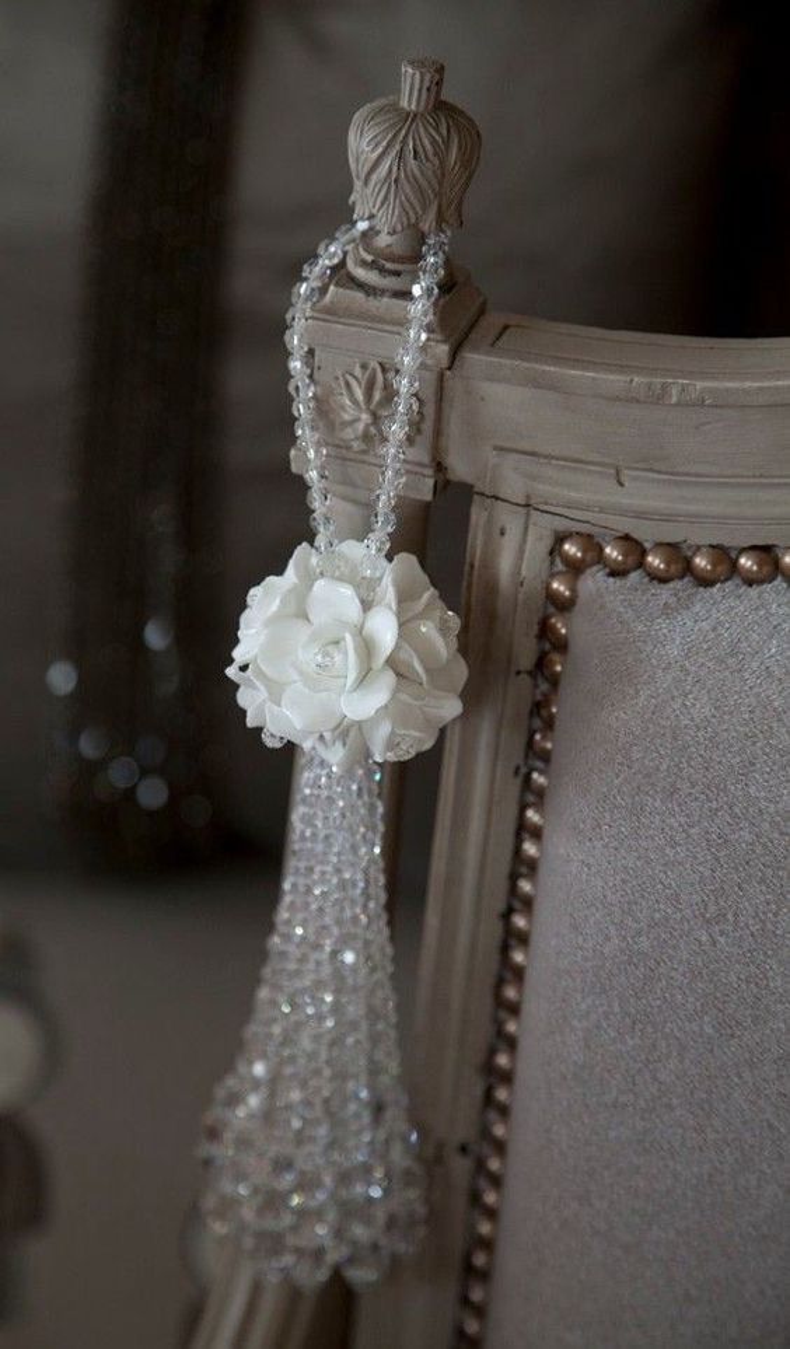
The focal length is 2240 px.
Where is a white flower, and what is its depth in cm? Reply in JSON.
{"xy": [348, 659], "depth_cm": 56.5}
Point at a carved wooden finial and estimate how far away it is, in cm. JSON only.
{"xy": [408, 173], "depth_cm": 55.3}
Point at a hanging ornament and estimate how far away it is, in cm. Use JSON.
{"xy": [329, 921], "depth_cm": 65.0}
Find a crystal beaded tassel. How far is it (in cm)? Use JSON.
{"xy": [321, 1061], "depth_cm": 68.1}
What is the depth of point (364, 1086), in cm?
69.3
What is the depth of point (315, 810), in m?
0.628
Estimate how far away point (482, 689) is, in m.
0.628
